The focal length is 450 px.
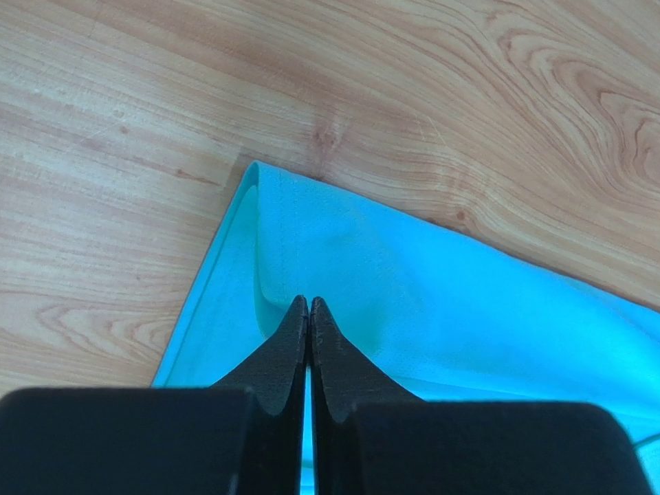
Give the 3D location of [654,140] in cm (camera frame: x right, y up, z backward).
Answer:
(20.4, 6.7, -28.7)

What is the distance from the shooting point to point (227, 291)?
0.223m

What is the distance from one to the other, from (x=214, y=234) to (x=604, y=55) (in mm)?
240

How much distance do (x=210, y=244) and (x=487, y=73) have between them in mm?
169

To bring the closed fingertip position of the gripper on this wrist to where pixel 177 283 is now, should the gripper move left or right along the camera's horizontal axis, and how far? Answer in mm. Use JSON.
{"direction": "left", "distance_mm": 68}

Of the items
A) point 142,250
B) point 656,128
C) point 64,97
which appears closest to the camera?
point 64,97

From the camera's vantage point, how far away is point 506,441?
0.031 m

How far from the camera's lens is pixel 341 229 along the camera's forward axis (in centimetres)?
22.0

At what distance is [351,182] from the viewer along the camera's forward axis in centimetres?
23.0

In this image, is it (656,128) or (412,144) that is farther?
(656,128)

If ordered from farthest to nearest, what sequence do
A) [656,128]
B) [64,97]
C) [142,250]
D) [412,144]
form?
[656,128] → [412,144] → [142,250] → [64,97]

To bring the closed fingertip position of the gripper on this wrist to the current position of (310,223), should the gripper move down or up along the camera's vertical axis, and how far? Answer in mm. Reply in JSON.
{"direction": "up", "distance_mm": 32}

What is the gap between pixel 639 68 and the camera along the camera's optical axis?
26.8 centimetres

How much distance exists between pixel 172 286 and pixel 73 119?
0.085 m

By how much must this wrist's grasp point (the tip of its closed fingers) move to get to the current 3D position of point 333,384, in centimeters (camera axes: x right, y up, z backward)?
(0.8, -0.4, 7.0)

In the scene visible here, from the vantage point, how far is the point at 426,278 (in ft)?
0.795

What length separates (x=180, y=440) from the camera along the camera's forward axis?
1.19 inches

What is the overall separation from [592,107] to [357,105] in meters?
0.147

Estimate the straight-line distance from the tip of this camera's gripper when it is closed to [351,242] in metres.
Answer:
0.078

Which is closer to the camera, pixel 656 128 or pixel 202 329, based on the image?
pixel 202 329

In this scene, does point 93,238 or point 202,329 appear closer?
point 93,238

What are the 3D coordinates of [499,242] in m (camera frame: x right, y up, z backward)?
(0.101, 0.003, -0.271)

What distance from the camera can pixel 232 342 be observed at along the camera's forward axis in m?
0.232

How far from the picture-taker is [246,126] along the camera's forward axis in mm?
206

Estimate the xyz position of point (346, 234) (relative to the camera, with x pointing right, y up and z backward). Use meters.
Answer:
(0.008, 0.006, -0.221)

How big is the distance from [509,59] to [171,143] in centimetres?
18.0

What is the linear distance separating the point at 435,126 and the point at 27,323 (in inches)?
8.72
